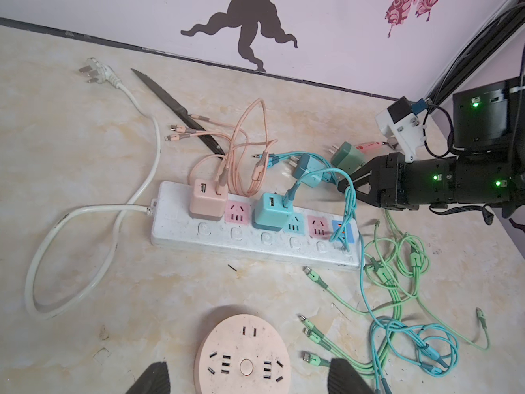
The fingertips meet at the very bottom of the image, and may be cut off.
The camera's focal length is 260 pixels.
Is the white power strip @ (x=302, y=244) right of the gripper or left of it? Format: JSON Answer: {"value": "right"}
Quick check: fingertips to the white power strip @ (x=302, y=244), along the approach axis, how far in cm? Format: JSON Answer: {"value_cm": 25.6}
